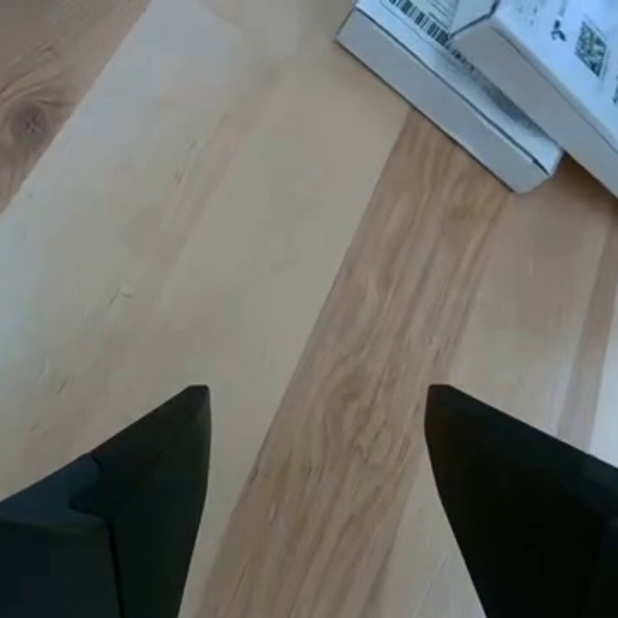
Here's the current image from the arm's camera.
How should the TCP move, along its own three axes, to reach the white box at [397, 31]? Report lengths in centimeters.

2.8 centimeters right / 8.0 centimeters up / 9.4 centimeters forward

